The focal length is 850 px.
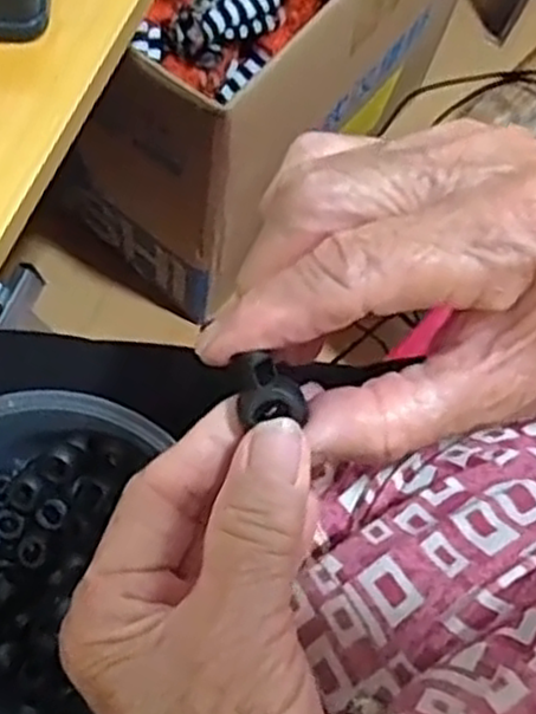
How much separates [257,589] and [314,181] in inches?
3.88

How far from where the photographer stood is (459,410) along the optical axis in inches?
8.92

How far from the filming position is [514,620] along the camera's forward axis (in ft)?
0.845

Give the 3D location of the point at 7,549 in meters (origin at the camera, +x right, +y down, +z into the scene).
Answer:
(-0.113, 0.084, 0.352)

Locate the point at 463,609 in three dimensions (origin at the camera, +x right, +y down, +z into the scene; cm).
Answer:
(6.1, 8.2, 27.2)

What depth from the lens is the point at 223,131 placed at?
22.32 inches

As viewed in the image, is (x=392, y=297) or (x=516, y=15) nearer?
(x=392, y=297)

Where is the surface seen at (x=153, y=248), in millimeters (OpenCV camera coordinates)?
(-108, -96, 790)

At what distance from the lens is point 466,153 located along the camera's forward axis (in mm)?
216

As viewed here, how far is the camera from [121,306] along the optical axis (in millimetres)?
839

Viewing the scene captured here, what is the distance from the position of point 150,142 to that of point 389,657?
0.459 meters

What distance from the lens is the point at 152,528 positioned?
219 millimetres

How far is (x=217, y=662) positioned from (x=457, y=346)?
0.334ft

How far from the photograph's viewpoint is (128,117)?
0.628m

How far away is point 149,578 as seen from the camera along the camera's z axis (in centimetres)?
21.5

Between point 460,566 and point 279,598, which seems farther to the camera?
point 460,566

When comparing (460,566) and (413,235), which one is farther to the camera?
(460,566)

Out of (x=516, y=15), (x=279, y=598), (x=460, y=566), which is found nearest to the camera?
(x=279, y=598)

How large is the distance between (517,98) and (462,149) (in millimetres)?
509

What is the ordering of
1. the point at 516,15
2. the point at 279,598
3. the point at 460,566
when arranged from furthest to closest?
1. the point at 516,15
2. the point at 460,566
3. the point at 279,598

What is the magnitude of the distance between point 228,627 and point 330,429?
0.058 m

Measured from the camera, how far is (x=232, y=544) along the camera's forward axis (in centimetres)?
20.6

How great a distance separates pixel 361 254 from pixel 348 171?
2.2 cm
